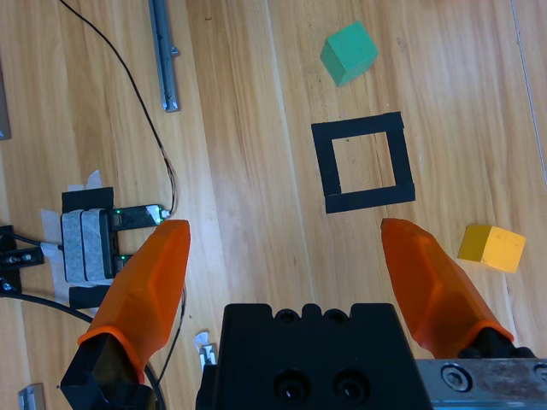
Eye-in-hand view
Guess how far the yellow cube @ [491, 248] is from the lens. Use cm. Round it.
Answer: ~34cm
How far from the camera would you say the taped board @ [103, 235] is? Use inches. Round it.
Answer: ~14in
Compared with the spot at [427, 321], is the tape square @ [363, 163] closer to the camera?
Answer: No
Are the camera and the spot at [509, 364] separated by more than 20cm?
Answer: No
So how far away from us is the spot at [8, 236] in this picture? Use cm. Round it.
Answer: ~35cm
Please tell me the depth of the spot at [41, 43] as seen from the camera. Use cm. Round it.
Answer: ~37cm
